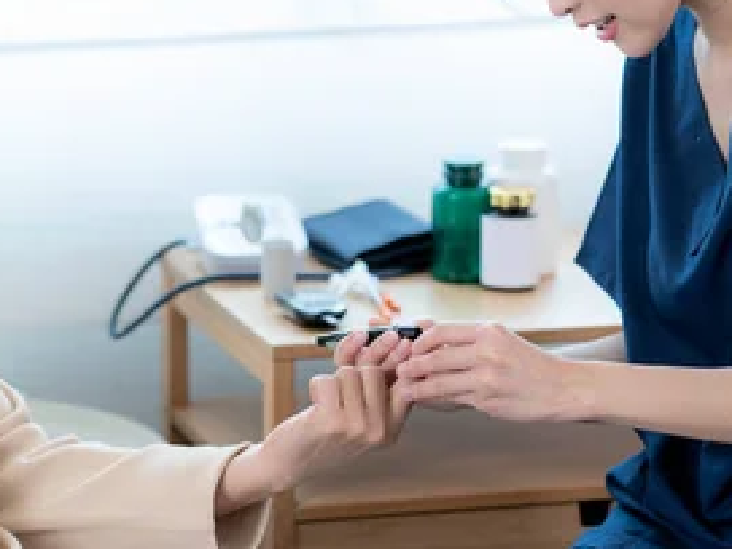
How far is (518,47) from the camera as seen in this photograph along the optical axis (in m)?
3.16

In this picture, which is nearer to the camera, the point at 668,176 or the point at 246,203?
the point at 668,176

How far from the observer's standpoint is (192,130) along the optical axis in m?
3.02

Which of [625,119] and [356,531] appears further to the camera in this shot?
[356,531]

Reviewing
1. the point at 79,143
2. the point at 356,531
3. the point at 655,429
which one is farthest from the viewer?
the point at 79,143

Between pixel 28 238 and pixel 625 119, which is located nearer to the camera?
pixel 625 119

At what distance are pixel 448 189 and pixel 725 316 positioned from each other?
0.96 m

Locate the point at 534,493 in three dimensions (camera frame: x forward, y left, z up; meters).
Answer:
(2.49, -0.20, -0.26)

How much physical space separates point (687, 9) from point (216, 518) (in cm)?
60

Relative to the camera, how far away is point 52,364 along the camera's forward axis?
306cm

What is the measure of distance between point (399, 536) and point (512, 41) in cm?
97

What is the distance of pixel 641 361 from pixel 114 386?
139 centimetres

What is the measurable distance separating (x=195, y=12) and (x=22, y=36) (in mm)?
249

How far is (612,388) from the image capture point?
1.61 metres

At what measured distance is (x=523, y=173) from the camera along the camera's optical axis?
2.72m

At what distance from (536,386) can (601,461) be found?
97 cm

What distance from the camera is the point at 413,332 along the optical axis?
1.79m

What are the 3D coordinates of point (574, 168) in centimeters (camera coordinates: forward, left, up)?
(325, -32, 17)

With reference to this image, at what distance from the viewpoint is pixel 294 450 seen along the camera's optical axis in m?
1.77

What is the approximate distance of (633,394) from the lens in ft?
5.28

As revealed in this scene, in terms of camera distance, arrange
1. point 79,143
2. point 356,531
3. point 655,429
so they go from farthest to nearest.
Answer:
point 79,143 → point 356,531 → point 655,429

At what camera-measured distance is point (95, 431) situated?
251 centimetres

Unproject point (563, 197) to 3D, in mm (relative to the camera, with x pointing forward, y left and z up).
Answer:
(3253, -307, 120)
